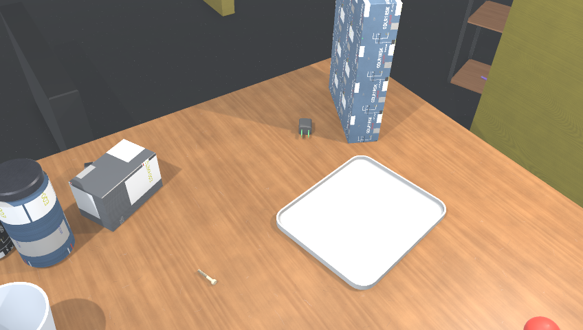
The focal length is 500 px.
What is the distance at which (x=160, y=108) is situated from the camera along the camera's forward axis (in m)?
2.215

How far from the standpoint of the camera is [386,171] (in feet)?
2.799

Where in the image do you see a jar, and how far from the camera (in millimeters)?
[33,214], 630 millimeters

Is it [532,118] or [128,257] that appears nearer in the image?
[128,257]

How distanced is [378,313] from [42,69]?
1.406 metres

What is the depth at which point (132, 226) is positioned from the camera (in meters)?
0.758

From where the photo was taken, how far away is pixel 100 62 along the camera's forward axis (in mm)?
2482

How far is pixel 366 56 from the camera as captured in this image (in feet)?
2.597

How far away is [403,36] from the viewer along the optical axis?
2.749m

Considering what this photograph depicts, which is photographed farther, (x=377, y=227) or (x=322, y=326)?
(x=377, y=227)

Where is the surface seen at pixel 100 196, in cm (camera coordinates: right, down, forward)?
(-27.0, 4.5, 70.1)

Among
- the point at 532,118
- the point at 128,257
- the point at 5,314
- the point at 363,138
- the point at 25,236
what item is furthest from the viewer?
the point at 532,118

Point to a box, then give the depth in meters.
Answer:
[117,184], 0.720 meters

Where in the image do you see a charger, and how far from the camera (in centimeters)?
(304, 126), 91.6 centimeters

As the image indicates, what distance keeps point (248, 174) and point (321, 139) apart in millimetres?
161

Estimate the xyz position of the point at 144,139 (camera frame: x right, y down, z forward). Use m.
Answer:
(-0.268, -0.046, 0.909)

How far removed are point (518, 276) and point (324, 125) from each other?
1.396ft

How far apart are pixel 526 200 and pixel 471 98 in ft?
5.294

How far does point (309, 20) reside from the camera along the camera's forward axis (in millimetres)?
2864

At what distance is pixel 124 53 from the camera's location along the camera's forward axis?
2555 millimetres
